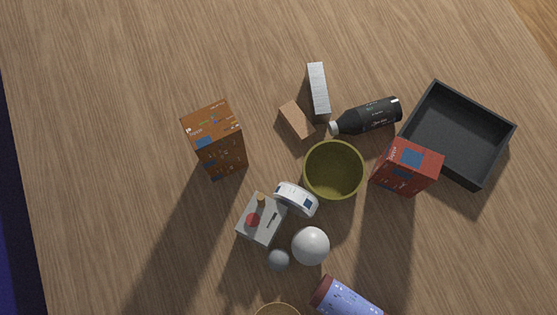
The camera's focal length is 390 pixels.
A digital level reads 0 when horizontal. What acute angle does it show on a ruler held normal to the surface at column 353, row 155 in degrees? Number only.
3
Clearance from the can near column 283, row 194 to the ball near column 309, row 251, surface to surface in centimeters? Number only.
1.6
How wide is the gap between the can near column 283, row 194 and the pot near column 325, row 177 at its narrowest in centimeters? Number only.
0.9
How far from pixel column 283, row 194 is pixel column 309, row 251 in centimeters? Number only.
10.9
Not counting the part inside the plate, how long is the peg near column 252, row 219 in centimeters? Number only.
0.7
